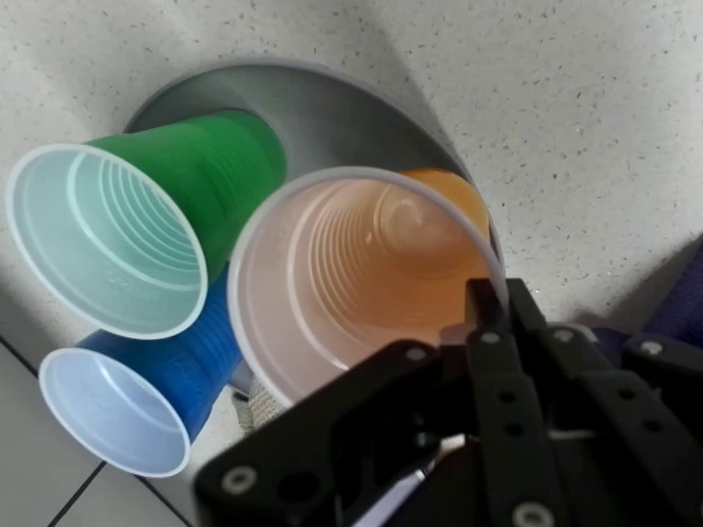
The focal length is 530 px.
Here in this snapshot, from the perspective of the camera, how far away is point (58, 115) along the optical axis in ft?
1.189

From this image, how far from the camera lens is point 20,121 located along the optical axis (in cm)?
37.6

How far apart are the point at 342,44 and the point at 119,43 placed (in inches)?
5.35

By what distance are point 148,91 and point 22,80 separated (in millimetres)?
91

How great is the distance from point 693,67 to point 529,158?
83mm

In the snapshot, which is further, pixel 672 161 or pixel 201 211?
pixel 672 161

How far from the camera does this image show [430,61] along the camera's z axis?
267mm

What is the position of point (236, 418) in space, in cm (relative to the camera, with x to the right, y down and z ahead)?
(-9.9, 13.5, 47.8)

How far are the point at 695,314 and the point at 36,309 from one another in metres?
0.496

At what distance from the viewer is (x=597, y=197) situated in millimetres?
274

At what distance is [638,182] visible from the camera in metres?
0.263

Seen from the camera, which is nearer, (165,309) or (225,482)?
(225,482)

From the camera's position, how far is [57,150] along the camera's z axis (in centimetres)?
21.5

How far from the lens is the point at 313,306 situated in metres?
0.213

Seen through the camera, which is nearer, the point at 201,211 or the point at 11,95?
the point at 201,211

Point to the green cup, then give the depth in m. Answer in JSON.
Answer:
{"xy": [220, 162], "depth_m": 0.257}

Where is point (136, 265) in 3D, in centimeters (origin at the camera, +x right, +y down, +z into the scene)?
(-10.9, 0.1, 28.5)

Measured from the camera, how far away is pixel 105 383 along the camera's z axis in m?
0.342

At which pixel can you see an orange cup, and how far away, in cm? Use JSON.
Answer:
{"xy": [366, 248], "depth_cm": 23.6}
